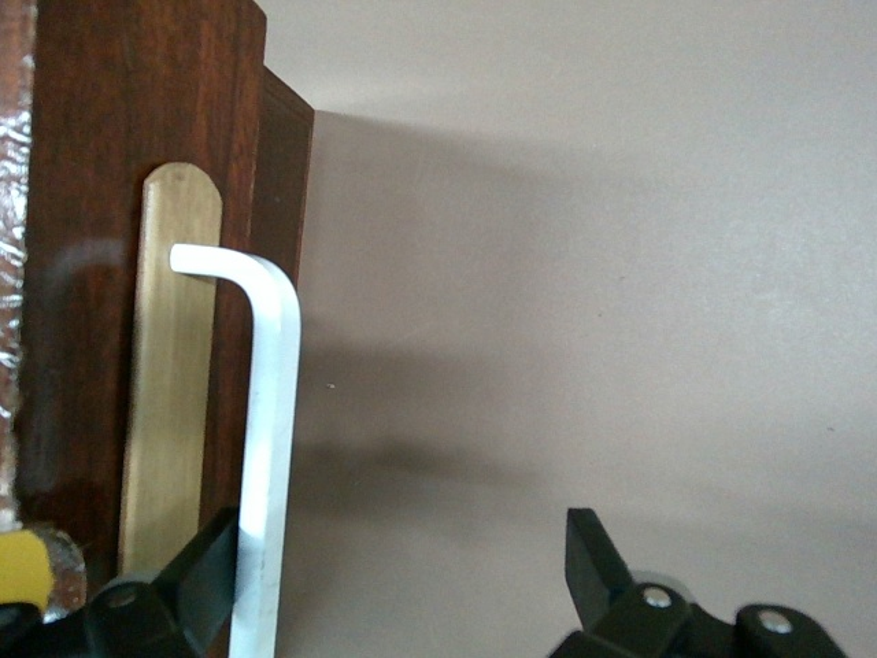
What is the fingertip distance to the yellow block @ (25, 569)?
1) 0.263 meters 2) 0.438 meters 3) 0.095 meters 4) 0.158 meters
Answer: 3) 0.095 meters
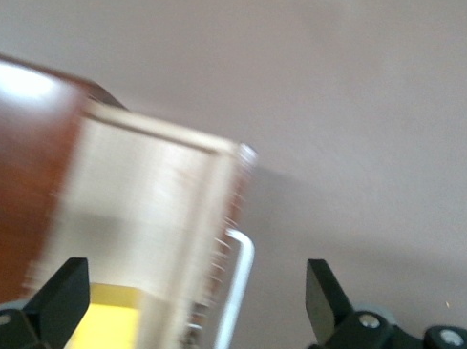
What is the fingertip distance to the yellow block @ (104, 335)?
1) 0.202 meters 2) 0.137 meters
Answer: 1) 0.202 meters
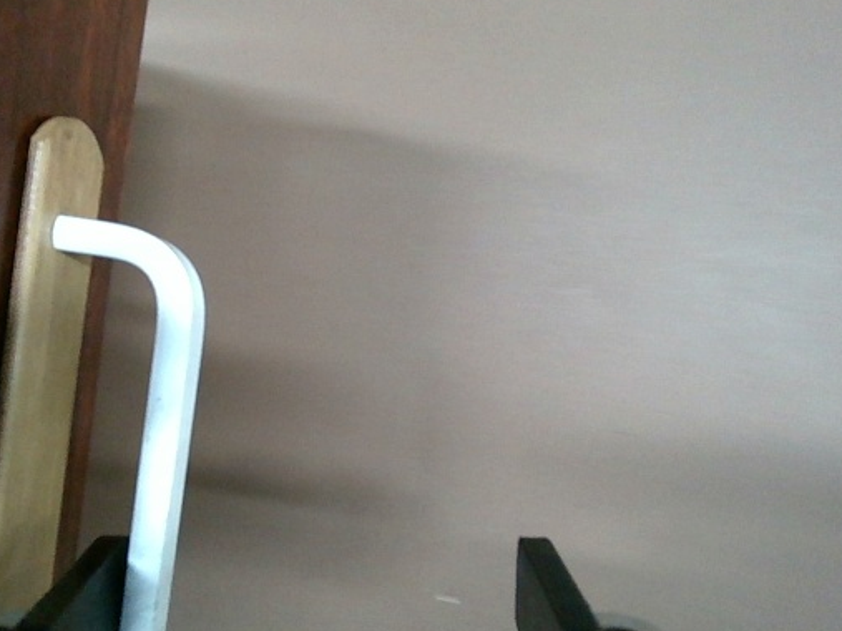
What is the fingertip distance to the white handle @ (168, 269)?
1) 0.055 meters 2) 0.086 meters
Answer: 2) 0.086 meters
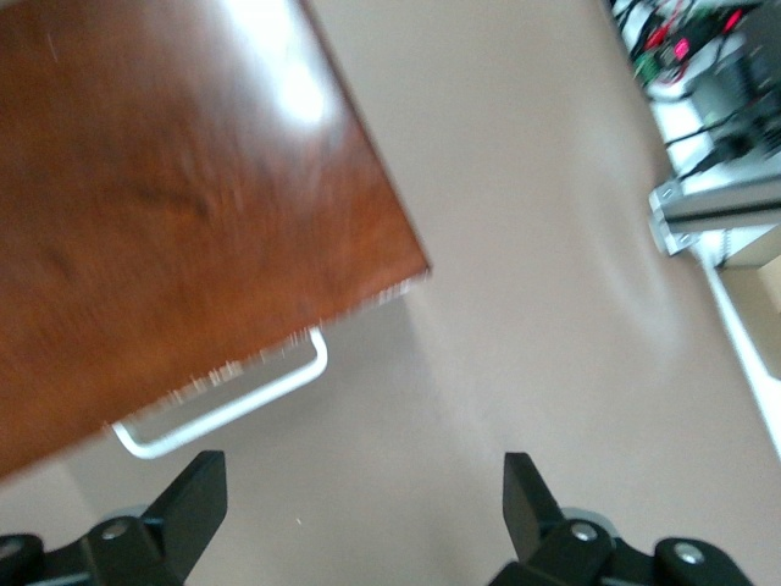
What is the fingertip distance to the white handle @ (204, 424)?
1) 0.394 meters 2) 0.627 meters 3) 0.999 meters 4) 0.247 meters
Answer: 1) 0.394 meters
